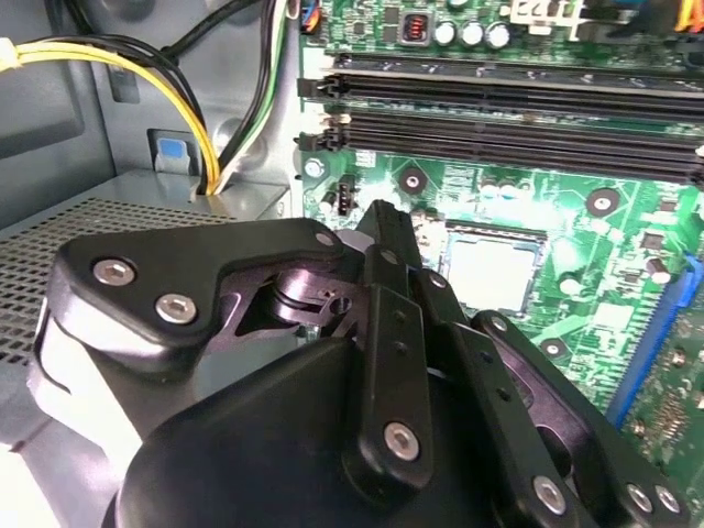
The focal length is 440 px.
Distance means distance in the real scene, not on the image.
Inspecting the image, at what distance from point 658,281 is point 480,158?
86 mm

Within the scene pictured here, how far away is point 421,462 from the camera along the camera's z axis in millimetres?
62

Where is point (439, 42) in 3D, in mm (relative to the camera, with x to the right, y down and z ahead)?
(30, -75, 147)

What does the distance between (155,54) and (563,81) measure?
0.417 ft

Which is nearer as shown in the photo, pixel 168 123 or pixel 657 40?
pixel 657 40

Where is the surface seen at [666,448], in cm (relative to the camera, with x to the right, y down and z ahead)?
(12.3, 7.3, 16.8)

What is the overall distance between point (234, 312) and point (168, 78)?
91mm

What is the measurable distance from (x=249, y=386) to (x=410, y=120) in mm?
132

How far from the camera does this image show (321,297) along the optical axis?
0.114 metres

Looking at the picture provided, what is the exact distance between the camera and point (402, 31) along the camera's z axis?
15.2 centimetres

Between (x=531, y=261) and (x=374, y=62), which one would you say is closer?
(x=374, y=62)

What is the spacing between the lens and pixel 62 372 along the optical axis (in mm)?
74

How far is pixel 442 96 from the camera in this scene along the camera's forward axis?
16.2cm

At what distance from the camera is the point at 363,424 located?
0.064 meters

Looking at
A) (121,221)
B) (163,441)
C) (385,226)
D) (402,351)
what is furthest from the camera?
(121,221)

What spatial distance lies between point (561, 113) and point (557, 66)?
1.8cm

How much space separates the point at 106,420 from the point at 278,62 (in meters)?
0.147

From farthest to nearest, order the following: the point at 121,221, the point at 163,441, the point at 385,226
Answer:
the point at 121,221 → the point at 385,226 → the point at 163,441

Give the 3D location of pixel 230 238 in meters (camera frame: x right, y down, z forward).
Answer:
(-0.026, -0.005, 0.094)

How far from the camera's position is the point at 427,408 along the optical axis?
72 mm

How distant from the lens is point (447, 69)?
5.55 inches

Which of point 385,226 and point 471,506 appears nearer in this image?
point 471,506

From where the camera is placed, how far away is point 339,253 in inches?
4.40
